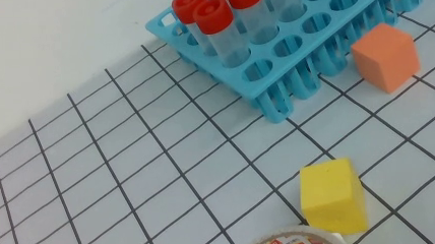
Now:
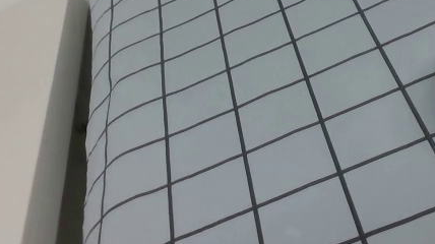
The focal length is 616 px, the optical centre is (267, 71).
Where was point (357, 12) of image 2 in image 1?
[147, 241]
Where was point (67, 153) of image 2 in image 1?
out of view
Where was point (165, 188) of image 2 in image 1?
out of view
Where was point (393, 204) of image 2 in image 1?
out of view
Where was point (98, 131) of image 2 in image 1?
out of view
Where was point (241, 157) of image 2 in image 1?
out of view
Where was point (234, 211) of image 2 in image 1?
out of view
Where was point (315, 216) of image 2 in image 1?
out of view
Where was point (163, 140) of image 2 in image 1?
out of view
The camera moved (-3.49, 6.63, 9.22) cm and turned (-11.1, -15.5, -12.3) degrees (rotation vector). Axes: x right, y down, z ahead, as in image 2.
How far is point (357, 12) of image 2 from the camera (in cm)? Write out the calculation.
Same point in image 1: (147, 241)
Lens distortion: small
With the camera's turn undone = (147, 241) rotated by (11.1, 15.5, 12.3) degrees = (296, 105)
Disparity in y = 105 - 12 = 93 px
Pixels from centre = 105 - 71 = 34 px
Depth = (focal length * move down - pixels from centre * move ahead) / disparity = (616 * 6.63 - 34 * 9.22) / 93 = (4084.08 - 313.48) / 93 = 3770.6 / 93 = 40.5 cm
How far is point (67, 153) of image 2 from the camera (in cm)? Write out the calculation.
Same point in image 1: out of view, so can't triangulate
Depth: about 48.5 cm
